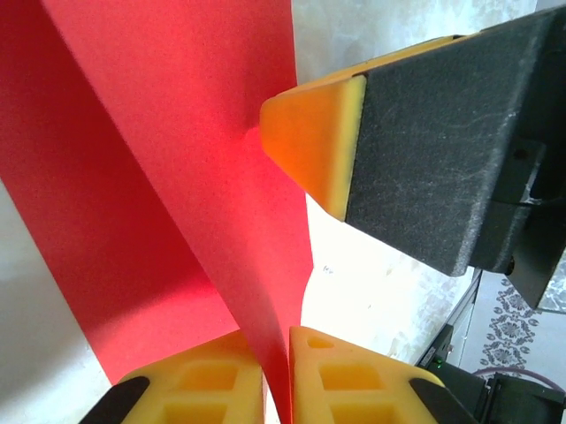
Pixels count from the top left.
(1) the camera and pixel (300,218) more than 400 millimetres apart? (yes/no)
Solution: no
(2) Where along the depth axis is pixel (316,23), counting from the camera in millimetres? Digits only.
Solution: 130
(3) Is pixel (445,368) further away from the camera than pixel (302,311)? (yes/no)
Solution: yes
